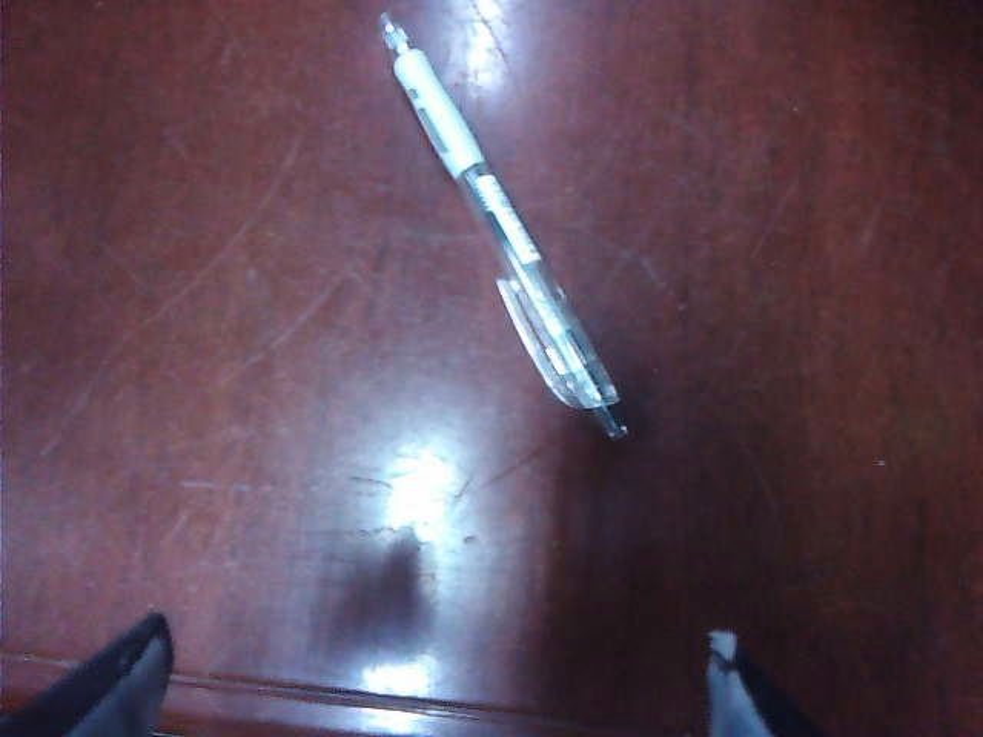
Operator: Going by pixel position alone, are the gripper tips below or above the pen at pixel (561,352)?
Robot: Below
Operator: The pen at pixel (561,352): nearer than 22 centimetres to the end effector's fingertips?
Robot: Yes
